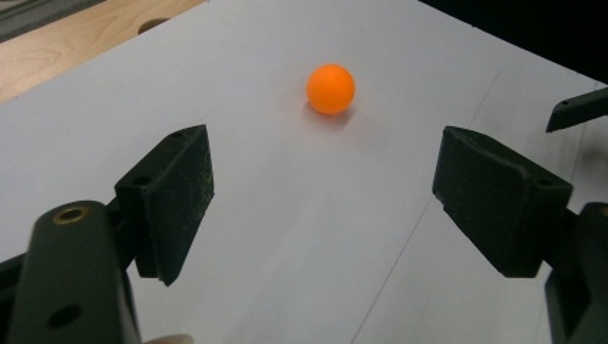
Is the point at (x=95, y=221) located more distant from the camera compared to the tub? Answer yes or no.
No tub in view, so I can't say.

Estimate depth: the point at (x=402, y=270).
It's about 8.0 inches away.

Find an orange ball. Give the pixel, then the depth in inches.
(x=330, y=89), 9.4 inches

